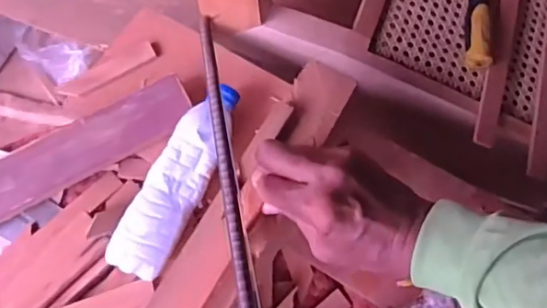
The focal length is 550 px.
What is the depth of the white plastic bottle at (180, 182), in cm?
54.4
